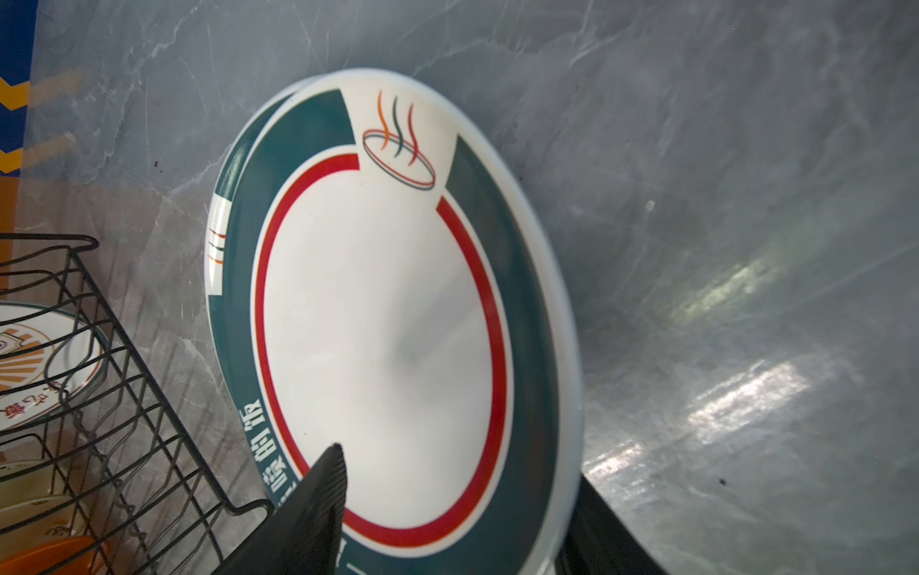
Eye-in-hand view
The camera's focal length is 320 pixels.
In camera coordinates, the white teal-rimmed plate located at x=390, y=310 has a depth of 0.140 metres.
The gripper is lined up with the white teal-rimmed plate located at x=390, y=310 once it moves 0.023 metres to the left and 0.013 metres up.
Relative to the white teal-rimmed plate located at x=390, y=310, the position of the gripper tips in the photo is lower.
